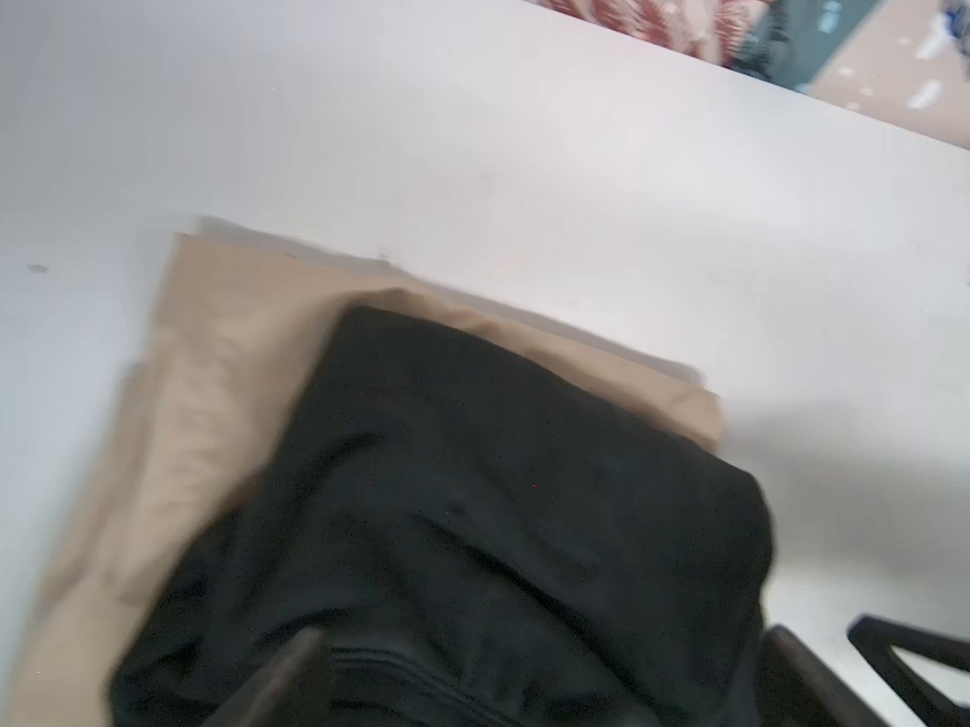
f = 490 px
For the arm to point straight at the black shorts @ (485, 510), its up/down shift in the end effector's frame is 6 centimetres down.
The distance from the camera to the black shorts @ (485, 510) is 22 centimetres.
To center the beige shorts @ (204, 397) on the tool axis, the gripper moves 15 centimetres left and 3 centimetres down.
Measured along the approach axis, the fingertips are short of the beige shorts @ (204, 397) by 14 centimetres.
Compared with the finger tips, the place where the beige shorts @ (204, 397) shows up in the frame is higher.
